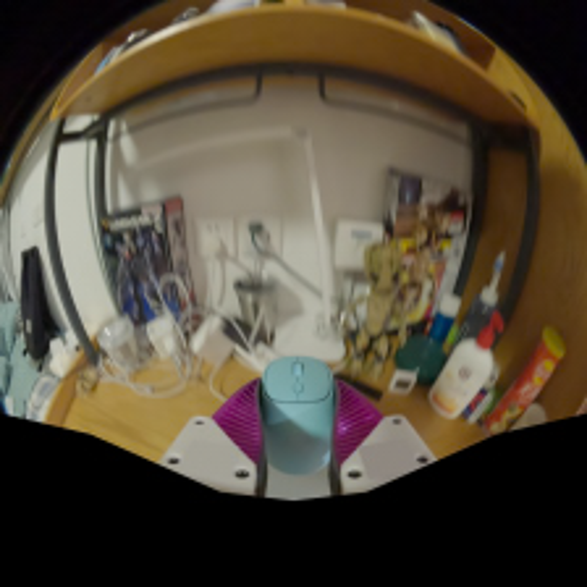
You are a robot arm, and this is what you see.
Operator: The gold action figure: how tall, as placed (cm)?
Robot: about 26.5 cm
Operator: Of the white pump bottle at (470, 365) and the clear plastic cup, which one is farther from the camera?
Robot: the clear plastic cup
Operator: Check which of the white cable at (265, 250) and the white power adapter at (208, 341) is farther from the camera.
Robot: the white cable
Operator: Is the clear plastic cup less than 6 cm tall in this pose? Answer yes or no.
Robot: no
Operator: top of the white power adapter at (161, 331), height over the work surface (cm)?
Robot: about 6.2 cm
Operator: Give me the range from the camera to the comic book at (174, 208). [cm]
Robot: about 38.1 cm
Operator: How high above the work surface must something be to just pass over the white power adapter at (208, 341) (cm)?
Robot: about 9.8 cm
